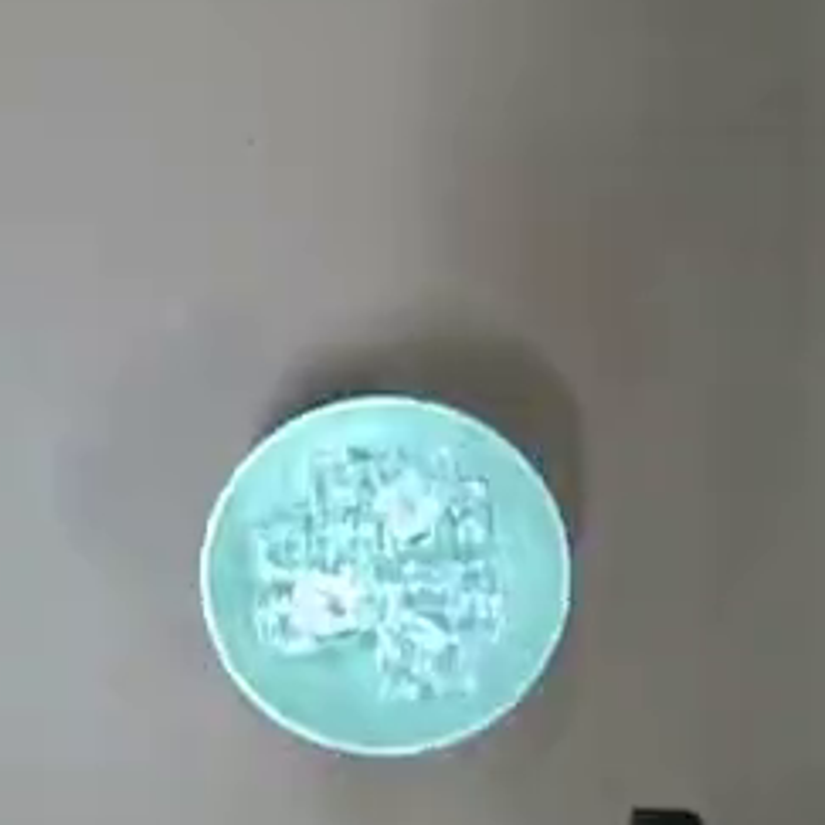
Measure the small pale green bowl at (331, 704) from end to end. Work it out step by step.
Real size ≈ 13.8 cm
Opposite edges: (202, 577), (568, 577)
Size in pixels = 568 - 202 = 366 px
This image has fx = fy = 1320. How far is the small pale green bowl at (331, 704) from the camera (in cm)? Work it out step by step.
Depth = focal length * real size / size in pixels = 1320 * 13.8 / 366 = 49.8 cm
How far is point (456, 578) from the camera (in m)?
0.510
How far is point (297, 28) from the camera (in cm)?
50.3
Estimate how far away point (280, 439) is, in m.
0.487
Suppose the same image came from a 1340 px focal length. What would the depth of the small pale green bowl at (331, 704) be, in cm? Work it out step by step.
Depth = focal length * real size / size in pixels = 1340 * 13.8 / 366 = 50.5 cm
